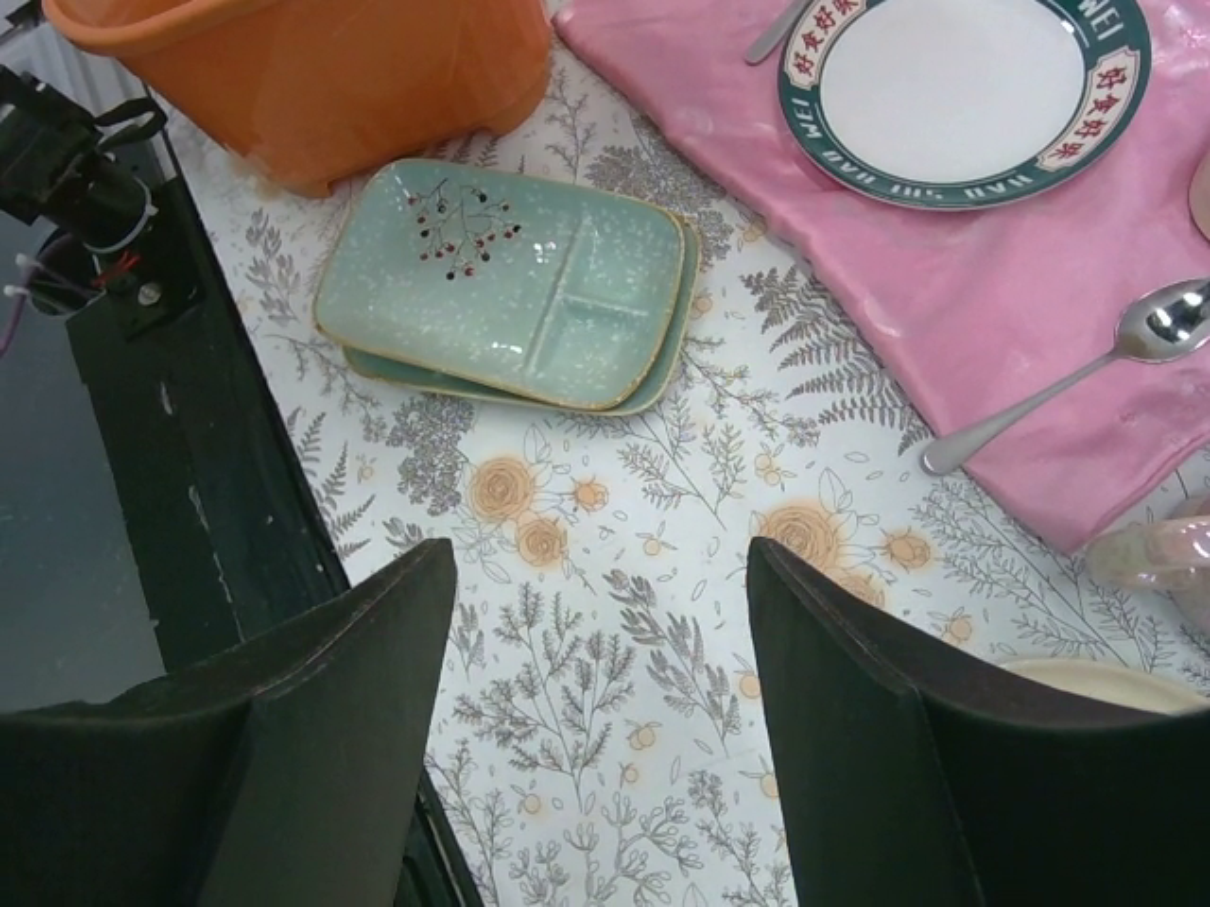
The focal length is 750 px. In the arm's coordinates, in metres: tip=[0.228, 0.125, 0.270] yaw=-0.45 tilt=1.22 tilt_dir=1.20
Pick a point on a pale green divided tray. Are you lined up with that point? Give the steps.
Pale green divided tray: at (532, 288)
Going straight down, the gripper lands at: (708, 657)
Error right in the image: about -0.094 m
Error up in the image: about 0.216 m
Image right, in the arm's axes = (cos(yaw), sin(yaw)) = (cos(-0.45), sin(-0.45)) = (0.900, -0.435)
Image up, in the arm's axes = (-sin(yaw), cos(yaw)) = (0.435, 0.900)
Move = error right * image right + error up * image up = -0.094 * (0.900, -0.435) + 0.216 * (0.435, 0.900) = (0.009, 0.235) m
Goal = tip + move = (0.228, 0.125) + (0.009, 0.235) = (0.237, 0.360) m
Length of the move = sqrt(0.009^2 + 0.235^2) = 0.235 m
Lined up (within 0.02 m)? 0.235 >= 0.02, so no
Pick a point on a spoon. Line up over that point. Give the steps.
Spoon: at (1165, 322)
Going straight down, the gripper lands at: (708, 657)
Error right in the image: about 0.236 m
Error up in the image: about 0.155 m
Image right, in the arm's axes = (cos(yaw), sin(yaw)) = (cos(-0.45), sin(-0.45)) = (0.900, -0.435)
Image up, in the arm's axes = (-sin(yaw), cos(yaw)) = (0.435, 0.900)
Move = error right * image right + error up * image up = 0.236 * (0.900, -0.435) + 0.155 * (0.435, 0.900) = (0.280, 0.037) m
Goal = tip + move = (0.228, 0.125) + (0.280, 0.037) = (0.508, 0.162) m
Length of the move = sqrt(0.280^2 + 0.037^2) = 0.282 m
Lined up to begin with (within 0.02 m)? 0.282 >= 0.02, so no
